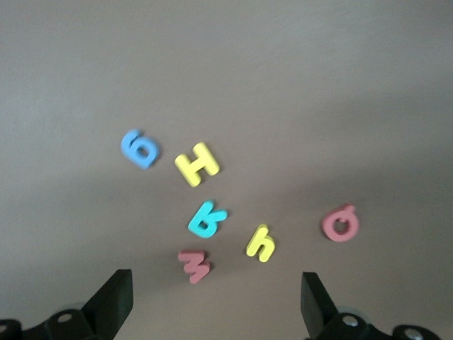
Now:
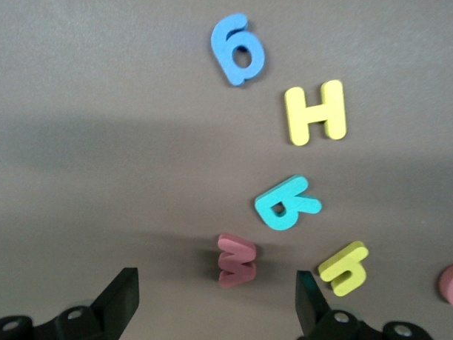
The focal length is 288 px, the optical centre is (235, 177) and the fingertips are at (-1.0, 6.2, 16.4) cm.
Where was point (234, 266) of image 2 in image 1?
[194, 268]
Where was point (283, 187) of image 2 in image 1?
[199, 211]
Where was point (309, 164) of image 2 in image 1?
[209, 193]
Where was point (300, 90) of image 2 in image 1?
[182, 157]
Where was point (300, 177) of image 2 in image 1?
[206, 202]
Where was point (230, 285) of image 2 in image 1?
[197, 281]
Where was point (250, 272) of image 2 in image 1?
[206, 268]
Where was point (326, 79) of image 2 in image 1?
[195, 144]
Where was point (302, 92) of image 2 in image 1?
[183, 156]
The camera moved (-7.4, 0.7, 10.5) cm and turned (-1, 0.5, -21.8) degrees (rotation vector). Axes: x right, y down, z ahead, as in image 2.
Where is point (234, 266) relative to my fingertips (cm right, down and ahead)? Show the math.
Same point in image 1: (194, 268)
Lens distortion: small
With the camera's turn undone = (194, 268) rotated by (1, -0.5, 21.8) degrees = (162, 241)
Shift in x = 162 − 234 = -72 px
Pixels from centre = 162 − 235 = -73 px
Depth = (focal length × move right − pixels from centre × move ahead) ÷ shift = (288 × (-7.4) − (-73) × 10.5) ÷ (-72) = (-2131.2 − (-766.5)) ÷ (-72) = -1364.7 ÷ (-72) = 19.0 cm
Right of the camera = (x − centre x) × depth ÷ focal length = (234 − 235) × 19.0 ÷ 288 = -0.1 cm
Down from the camera = (y − centre y) × depth ÷ focal length = (266 − 177) × 19.0 ÷ 288 = 5.9 cm
Offset = (right, down, depth) − fingertips = (-0.1, 5.9, 19.0) − (-1.0, 6.2, 16.4) = (0.9, -0.3, 2.6) cm
Would closing now pinch that exact spot? no
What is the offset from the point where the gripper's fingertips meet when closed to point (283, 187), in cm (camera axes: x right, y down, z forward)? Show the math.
Same point in image 1: (199, 211)
Lens distortion: small
With the camera's turn undone = (199, 211) rotated by (1, -0.5, 21.8) degrees = (187, 190)
Shift in x = 187 − 283 = -96 px
Pixels from centre = 187 − 235 = -48 px
Depth = (focal length × move right − pixels from centre × move ahead) ÷ shift = (288 × (-7.4) − (-48) × 10.5) ÷ (-96) = (-2131.2 − (-504)) ÷ (-96) = -1627.2 ÷ (-96) = 16.9 cm
Right of the camera = (x − centre x) × depth ÷ focal length = (283 − 235) × 16.9 ÷ 288 = 2.8 cm
Down from the camera = (y − centre y) × depth ÷ focal length = (187 − 177) × 16.9 ÷ 288 = 0.6 cm
Offset = (right, down, depth) − fingertips = (2.8, 0.6, 16.9) − (-1.0, 6.2, 16.4) = (3.8, -5.6, 0.5) cm
Would closing now pinch that exact spot? no
